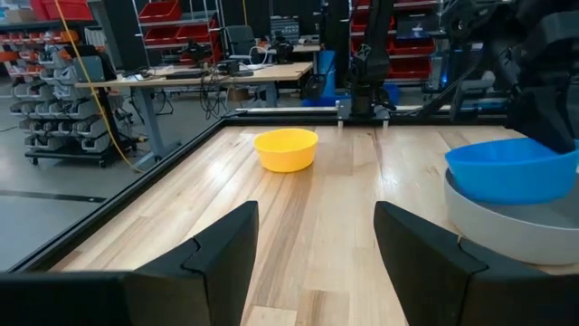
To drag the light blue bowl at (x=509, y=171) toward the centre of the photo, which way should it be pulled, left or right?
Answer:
Left
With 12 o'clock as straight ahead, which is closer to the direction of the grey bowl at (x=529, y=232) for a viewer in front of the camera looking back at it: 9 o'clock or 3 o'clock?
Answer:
9 o'clock
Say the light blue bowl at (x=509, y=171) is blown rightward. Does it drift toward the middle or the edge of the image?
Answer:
The edge
